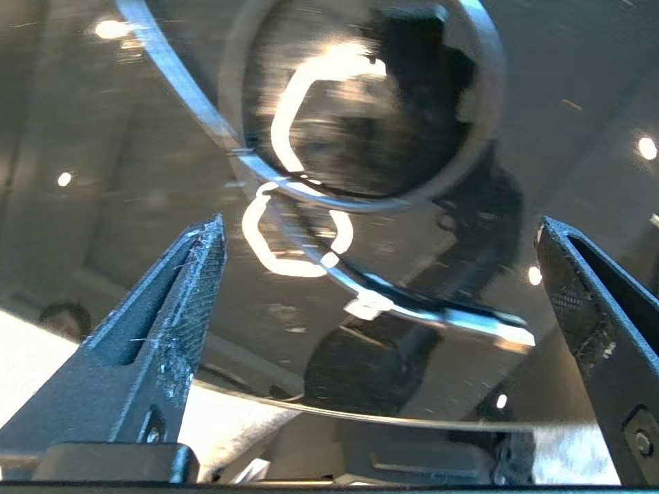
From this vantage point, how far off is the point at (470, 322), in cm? approx. 18.9 centimeters
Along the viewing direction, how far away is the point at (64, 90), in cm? approx. 18.0 centimeters
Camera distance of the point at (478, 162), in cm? approx. 16.8 centimeters
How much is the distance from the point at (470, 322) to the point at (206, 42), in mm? approx. 150 millimeters
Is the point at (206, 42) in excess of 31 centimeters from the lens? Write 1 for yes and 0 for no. 0
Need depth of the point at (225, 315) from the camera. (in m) approx. 0.214 meters
